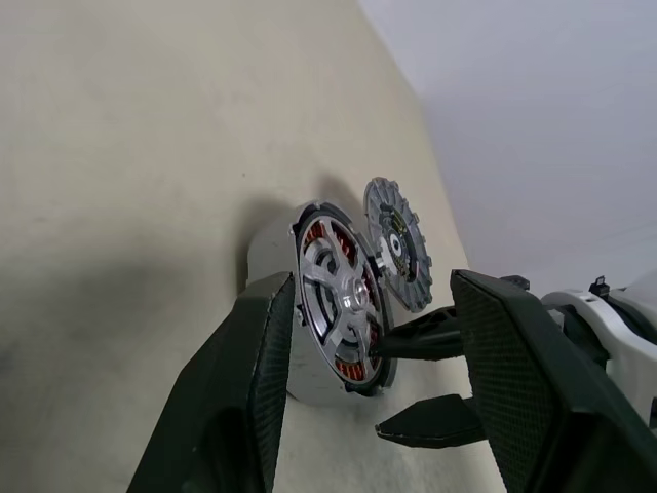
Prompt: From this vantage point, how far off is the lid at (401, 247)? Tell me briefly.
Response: It's about 255mm away.

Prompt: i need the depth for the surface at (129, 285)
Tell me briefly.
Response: Estimated at 114mm.

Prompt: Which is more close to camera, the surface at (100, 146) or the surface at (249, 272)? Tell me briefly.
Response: The surface at (100, 146) is closer.

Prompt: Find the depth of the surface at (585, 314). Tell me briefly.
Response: Roughly 185mm from the viewpoint.

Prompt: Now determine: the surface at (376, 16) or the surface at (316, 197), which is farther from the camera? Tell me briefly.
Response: I'd go with the surface at (376, 16).

